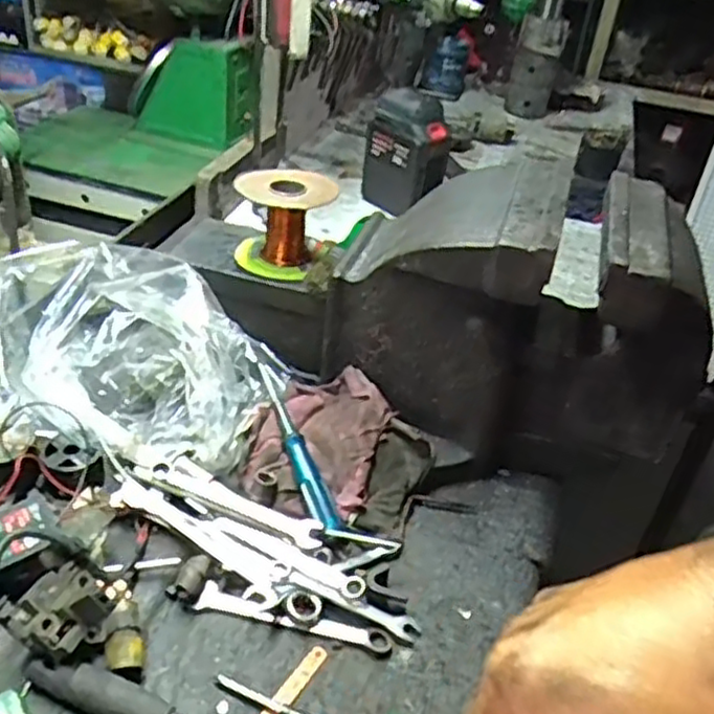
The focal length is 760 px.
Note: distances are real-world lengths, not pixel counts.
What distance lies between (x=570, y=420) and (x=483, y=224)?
0.215 m

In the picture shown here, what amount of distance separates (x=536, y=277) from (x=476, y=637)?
0.954ft

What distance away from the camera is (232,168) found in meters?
1.075

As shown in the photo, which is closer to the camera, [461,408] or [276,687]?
[276,687]

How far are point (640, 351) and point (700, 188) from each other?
2.113 m

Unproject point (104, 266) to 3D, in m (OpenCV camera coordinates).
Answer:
(-0.252, -0.090, 0.758)

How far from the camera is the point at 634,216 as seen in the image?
0.653 m

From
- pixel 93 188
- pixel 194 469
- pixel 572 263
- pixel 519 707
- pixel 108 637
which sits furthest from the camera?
pixel 93 188

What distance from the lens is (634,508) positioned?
0.792m

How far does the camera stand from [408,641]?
59.9cm

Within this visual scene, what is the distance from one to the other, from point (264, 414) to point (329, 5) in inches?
26.22

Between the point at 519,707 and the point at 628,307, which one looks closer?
the point at 519,707

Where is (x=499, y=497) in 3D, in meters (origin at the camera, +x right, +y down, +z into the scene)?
(0.138, 0.136, 0.735)

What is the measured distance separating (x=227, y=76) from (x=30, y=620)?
109.6 cm

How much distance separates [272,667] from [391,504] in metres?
0.178

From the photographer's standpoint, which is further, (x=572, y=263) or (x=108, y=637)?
(x=572, y=263)

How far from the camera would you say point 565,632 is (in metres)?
0.252

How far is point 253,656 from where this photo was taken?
581mm

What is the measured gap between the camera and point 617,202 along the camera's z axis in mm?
662

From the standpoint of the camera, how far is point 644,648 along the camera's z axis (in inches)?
9.22

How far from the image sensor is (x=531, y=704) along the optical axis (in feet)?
0.797

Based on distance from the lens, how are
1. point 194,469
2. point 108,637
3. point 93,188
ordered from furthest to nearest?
point 93,188, point 194,469, point 108,637

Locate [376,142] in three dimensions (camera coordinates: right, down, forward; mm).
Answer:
(29, -316, 1121)
